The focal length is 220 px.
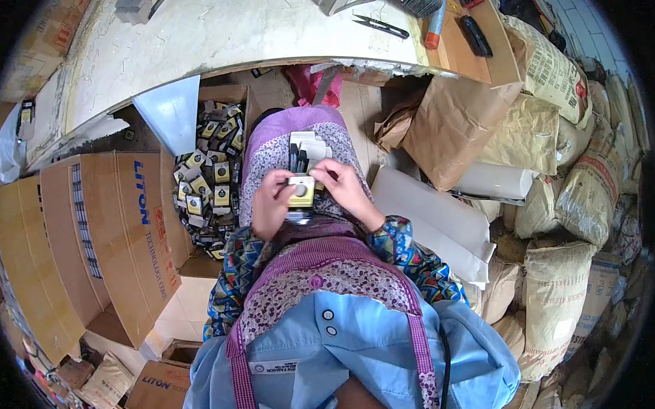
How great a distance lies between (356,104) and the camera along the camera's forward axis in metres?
0.996

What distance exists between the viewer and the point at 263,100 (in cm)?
88.9

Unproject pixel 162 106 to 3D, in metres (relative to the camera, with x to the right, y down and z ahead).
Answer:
(-0.288, -0.174, 0.278)

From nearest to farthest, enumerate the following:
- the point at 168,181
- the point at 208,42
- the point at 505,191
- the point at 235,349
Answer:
the point at 235,349 < the point at 208,42 < the point at 168,181 < the point at 505,191

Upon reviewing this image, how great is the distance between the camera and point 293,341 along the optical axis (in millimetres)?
178

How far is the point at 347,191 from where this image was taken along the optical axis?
37.6 centimetres

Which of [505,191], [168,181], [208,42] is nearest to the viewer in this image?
[208,42]

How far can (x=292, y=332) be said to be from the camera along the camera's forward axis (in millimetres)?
184

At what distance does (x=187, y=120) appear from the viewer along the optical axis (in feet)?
1.024

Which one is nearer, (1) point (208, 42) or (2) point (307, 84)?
(1) point (208, 42)

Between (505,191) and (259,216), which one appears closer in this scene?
(259,216)

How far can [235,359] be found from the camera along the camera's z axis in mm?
166

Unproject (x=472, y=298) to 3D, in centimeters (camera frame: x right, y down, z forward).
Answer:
(51.9, 33.3, 60.8)

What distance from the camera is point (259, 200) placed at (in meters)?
0.347

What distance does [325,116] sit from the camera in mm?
491

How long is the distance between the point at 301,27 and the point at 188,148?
0.969 feet

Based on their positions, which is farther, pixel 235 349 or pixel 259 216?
pixel 259 216

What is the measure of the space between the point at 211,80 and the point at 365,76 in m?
0.713

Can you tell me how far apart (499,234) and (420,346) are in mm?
1313

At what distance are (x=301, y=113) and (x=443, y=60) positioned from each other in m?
0.336

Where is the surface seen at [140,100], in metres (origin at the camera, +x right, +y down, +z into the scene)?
(-0.331, -0.188, 0.253)

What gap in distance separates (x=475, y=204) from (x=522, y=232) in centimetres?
33.4

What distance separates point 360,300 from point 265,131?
404 millimetres
